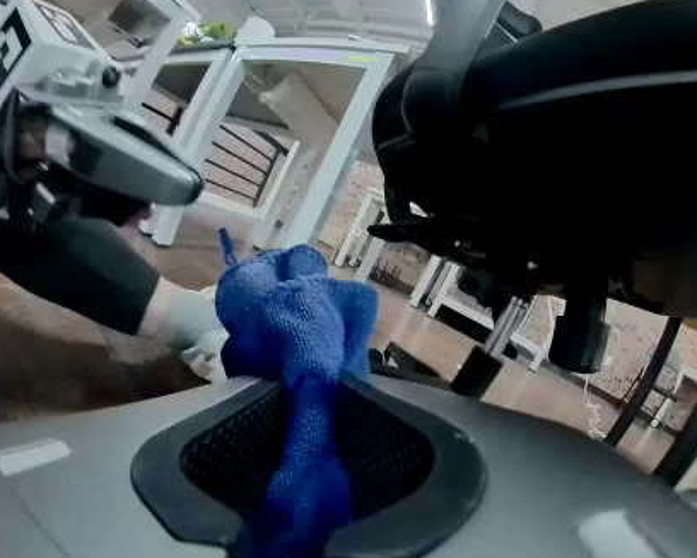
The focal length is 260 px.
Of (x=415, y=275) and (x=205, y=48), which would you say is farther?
(x=415, y=275)

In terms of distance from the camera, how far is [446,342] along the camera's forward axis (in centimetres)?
147.2

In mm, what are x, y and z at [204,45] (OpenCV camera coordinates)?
(-504, -846, 612)

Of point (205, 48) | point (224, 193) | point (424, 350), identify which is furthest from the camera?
point (224, 193)

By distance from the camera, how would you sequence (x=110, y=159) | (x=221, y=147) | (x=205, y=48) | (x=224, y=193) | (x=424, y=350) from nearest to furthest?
(x=110, y=159) < (x=205, y=48) < (x=424, y=350) < (x=221, y=147) < (x=224, y=193)

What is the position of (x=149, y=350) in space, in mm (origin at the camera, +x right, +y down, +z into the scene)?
(-313, 126, 339)

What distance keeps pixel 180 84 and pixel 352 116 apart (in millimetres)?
1235

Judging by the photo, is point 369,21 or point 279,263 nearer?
point 279,263

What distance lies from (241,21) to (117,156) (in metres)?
4.595

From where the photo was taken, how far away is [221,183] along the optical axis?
7.457ft

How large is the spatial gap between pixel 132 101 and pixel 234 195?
2172mm

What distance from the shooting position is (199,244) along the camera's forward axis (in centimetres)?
93.9

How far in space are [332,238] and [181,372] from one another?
74.40 inches

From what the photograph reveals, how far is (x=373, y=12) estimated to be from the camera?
7.087 ft

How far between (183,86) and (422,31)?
2864mm

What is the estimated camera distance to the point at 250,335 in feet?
0.353

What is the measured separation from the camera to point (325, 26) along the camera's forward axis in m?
2.431

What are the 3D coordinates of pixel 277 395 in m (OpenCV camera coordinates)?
(-0.027, 0.046, 0.096)

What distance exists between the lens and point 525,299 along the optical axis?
33.6cm

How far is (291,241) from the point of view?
56.3 centimetres

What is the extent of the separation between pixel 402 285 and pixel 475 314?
84.5 cm

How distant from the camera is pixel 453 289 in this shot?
256.3cm

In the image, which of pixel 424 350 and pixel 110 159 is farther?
pixel 424 350
